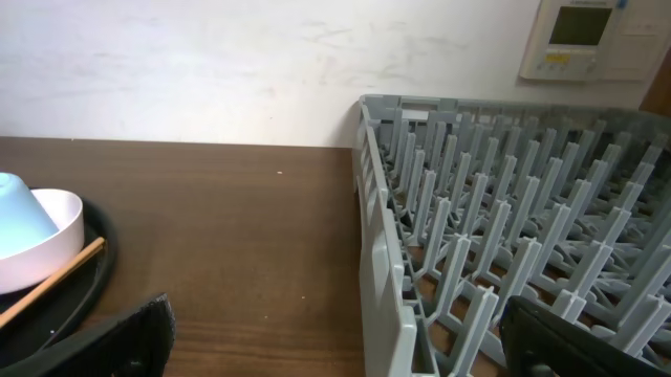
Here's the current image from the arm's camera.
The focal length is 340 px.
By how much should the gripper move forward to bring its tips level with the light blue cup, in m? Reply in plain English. Approximately 0.189m.
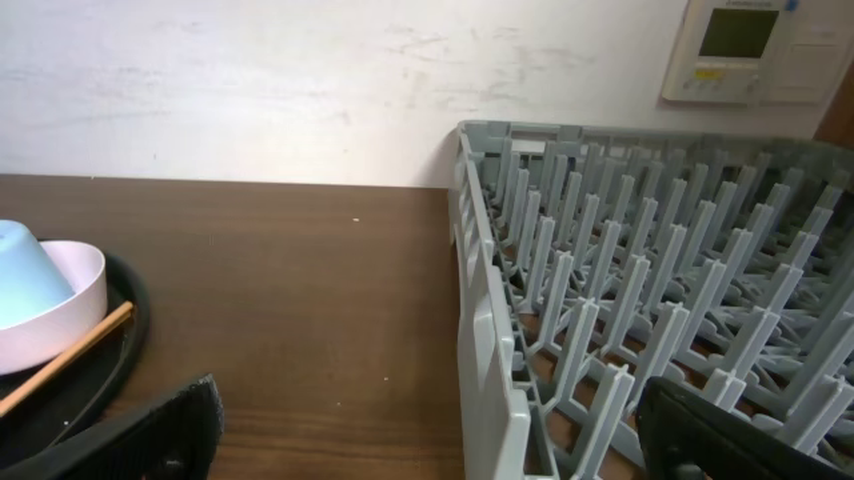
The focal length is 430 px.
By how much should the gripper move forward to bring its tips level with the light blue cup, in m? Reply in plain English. Approximately 0.189m.
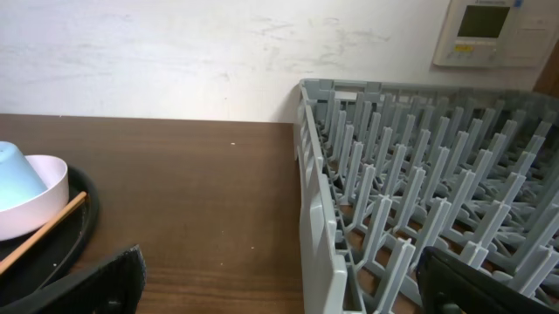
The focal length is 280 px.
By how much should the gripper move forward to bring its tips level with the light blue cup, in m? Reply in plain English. Approximately 0.189m.
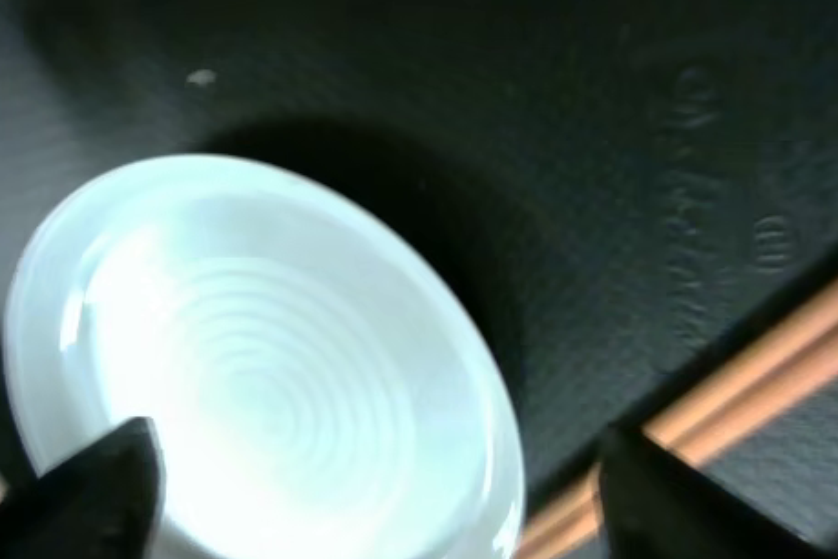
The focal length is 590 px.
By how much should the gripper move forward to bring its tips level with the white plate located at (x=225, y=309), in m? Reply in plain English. Approximately 0.106m.
